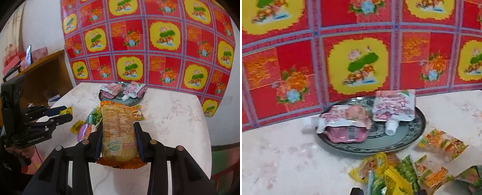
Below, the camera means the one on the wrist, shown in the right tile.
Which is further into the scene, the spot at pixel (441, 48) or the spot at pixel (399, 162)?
The spot at pixel (441, 48), I'd say.
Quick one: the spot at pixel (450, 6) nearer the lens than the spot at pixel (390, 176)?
no
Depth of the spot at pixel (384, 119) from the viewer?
About 0.318 m from the camera.
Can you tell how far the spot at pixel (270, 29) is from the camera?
0.304 m, roughly.
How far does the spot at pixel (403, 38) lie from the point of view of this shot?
It's about 0.379 m away.
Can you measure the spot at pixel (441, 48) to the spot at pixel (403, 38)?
0.094 m or so.
